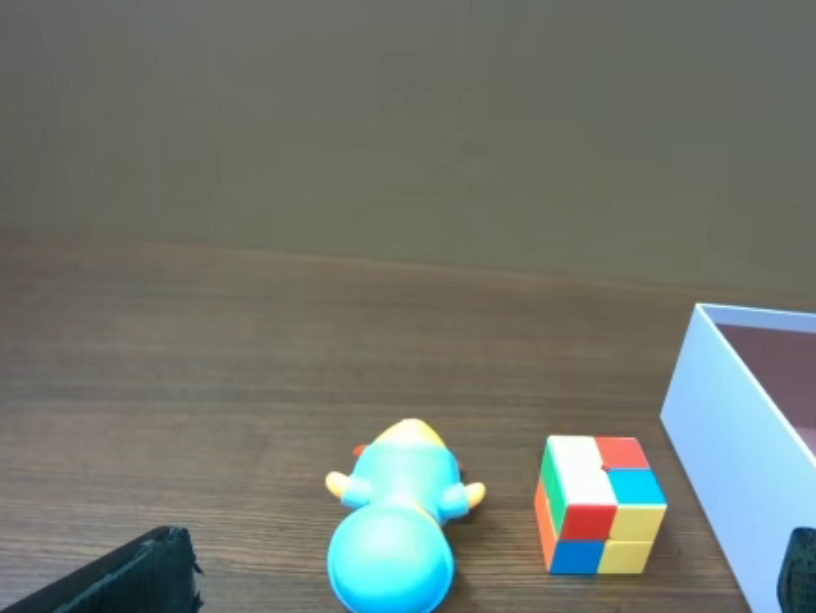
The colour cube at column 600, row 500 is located 19.7cm from the end effector's fingertips.
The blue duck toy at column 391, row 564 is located 16.7cm from the end effector's fingertips.
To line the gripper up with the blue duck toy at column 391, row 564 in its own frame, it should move 4.0cm to the left and 11.8cm down.
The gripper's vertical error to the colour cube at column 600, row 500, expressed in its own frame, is 11.8cm down.
